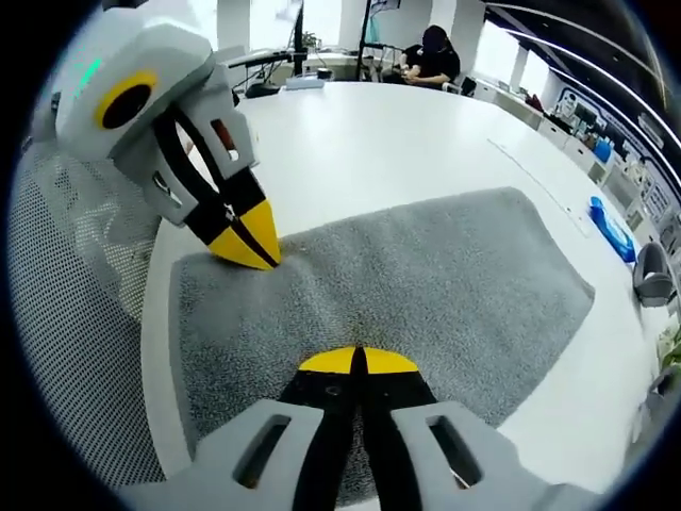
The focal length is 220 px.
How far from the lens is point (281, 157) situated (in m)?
0.25

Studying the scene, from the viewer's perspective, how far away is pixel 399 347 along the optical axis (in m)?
0.12

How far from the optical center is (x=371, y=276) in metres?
0.15

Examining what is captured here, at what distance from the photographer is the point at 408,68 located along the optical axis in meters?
1.67

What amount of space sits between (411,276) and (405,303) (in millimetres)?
22

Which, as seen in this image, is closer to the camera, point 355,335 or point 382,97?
point 355,335

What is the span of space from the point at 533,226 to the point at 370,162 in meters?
0.22

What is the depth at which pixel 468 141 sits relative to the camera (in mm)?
346

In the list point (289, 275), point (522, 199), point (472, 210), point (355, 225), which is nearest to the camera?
point (289, 275)

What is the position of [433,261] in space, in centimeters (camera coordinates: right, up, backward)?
(5.9, -1.0, -16.0)

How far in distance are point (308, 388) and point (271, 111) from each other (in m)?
0.47

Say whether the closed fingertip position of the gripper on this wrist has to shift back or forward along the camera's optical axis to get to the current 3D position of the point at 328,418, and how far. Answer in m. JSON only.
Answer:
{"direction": "back", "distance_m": 0.073}

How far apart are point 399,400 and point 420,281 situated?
0.314ft

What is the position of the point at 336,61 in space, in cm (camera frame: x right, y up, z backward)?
(-15.5, 172.2, -154.8)

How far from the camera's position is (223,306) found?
124 millimetres

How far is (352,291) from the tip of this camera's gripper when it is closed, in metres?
0.03

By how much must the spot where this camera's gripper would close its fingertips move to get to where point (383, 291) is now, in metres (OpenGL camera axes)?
(0.008, 0.027, -0.014)

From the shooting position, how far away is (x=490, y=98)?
2.12 m

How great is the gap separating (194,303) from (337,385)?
11.4cm

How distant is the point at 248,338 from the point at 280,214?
0.359ft

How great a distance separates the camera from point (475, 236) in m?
0.18

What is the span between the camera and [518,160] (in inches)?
13.47

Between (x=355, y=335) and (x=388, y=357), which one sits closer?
(x=388, y=357)

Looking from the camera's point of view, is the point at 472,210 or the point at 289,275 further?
the point at 472,210

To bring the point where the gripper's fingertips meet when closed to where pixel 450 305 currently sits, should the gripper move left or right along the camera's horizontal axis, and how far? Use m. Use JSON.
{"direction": "right", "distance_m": 0.054}

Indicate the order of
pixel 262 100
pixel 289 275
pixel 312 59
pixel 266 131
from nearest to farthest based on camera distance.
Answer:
pixel 289 275 < pixel 266 131 < pixel 262 100 < pixel 312 59

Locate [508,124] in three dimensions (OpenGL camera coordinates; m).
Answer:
(0.541, 0.432, -0.560)
